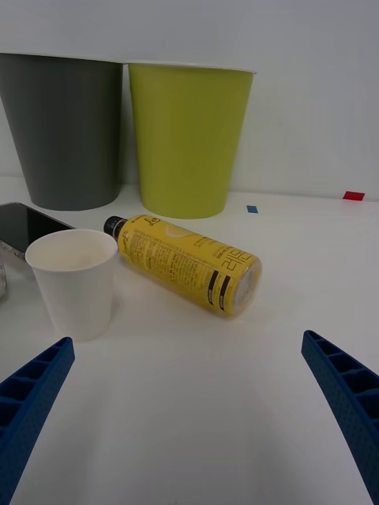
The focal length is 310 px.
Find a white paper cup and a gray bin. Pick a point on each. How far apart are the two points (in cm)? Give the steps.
White paper cup: pixel (75, 280), depth: about 23.5 cm
Gray bin: pixel (66, 130), depth: about 45.6 cm
Gap across the image: about 22.3 cm
Depth gap = 45.6 - 23.5 = 22.1 cm
Total distance = sqrt(gap across the image^2 + depth gap^2) = sqrt(22.3^2 + 22.1^2) = 31.4 cm
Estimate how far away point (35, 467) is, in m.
0.19
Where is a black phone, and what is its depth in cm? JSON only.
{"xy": [24, 225], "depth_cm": 39.7}
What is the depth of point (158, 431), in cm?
21.4
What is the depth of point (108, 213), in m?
0.53
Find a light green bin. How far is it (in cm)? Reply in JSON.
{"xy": [189, 138], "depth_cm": 45.8}
